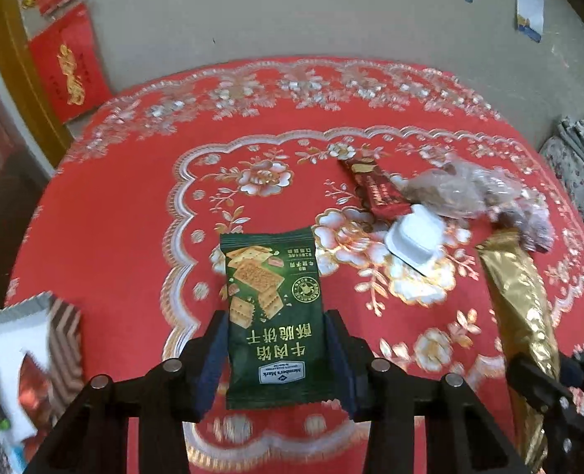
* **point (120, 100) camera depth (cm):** 36.6
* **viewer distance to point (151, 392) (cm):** 5.7
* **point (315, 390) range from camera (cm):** 10.2
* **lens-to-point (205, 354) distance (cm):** 8.2
